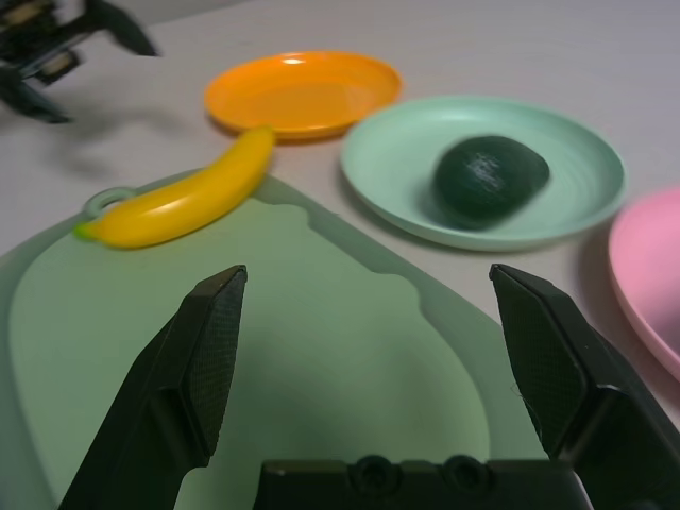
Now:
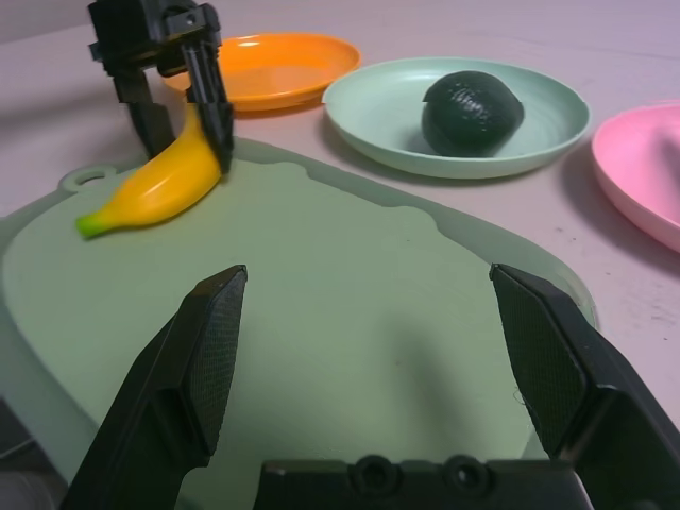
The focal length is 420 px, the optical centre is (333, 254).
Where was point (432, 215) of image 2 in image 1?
[419, 288]
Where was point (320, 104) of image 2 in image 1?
[346, 138]
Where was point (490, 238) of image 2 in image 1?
[471, 326]
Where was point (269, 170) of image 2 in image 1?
[273, 213]
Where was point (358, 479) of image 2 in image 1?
on the gripper
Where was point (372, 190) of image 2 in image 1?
[366, 250]
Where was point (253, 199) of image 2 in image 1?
[249, 245]
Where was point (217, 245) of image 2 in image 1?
hidden
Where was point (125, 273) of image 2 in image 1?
[114, 312]
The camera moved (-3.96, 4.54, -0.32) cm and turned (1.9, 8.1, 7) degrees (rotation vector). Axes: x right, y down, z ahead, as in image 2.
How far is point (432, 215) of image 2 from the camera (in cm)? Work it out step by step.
In image 1: (419, 288)
Lens distortion: small
Corrected for the turn = (419, 288) rotated by (-1.9, -8.1, -7) degrees = (363, 294)
Parallax in y = 294 - 215 = 79 px
Pixels from centre = 294 - 254 = 40 px
Depth = (focal length * move down - pixels from centre * move ahead) / parallax = (420 * 4.54 - 40 * (-0.32)) / 79 = (1906.8 - (-12.8)) / 79 = 1919.6 / 79 = 24.3 cm
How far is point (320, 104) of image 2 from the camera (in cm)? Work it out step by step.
In image 1: (346, 138)
Lens distortion: small
Corrected for the turn = (346, 138) rotated by (-1.9, -8.1, -7) degrees = (273, 155)
Parallax in y = 155 - 104 = 51 px
Pixels from centre = 155 - 254 = -99 px
Depth = (focal length * move down - pixels from centre * move ahead) / parallax = (420 * 4.54 - (-99) * (-0.32)) / 51 = (1906.8 - 31.68) / 51 = 1875.12 / 51 = 36.8 cm
